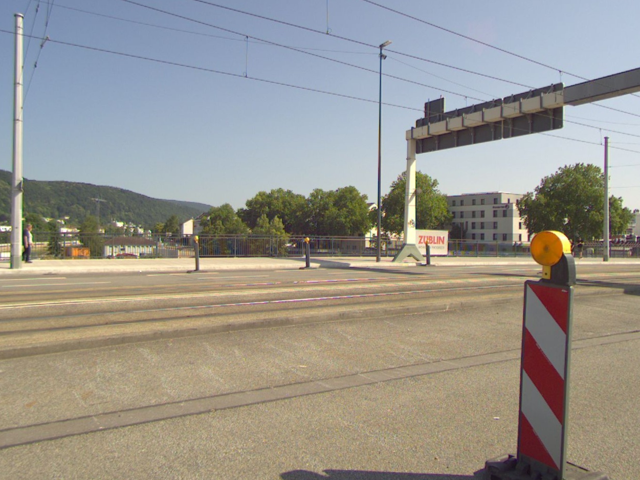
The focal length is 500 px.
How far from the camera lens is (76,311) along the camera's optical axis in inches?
280

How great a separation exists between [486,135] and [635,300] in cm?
1719

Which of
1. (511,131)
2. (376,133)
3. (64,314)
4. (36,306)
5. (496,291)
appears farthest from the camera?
(376,133)

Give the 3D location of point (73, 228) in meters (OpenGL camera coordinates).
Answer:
(-12.35, 0.54, -24.24)

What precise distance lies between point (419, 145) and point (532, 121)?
7260 mm

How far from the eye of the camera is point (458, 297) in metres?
9.96

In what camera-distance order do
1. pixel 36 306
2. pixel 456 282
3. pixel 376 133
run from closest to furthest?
1. pixel 36 306
2. pixel 456 282
3. pixel 376 133

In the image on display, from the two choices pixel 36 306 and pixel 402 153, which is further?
pixel 402 153

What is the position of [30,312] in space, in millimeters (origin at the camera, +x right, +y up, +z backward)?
(-4215, -1024, -7021)

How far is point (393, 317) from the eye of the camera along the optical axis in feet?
26.6

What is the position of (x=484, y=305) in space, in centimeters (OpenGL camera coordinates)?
(306, -117, -978)

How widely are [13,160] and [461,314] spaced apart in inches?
711

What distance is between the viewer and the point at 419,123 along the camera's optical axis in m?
29.9

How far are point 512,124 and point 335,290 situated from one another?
1908 cm

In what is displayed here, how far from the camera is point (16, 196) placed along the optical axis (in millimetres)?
18883

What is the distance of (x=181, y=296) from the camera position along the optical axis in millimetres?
8986

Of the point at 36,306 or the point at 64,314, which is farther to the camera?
the point at 36,306

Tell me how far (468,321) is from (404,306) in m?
1.23

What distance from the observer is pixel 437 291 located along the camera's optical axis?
35.0 feet

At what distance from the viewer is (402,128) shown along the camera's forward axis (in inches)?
1221

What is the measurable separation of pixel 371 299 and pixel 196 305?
3157mm

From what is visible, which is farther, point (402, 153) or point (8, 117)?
point (402, 153)

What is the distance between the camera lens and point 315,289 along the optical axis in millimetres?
10430
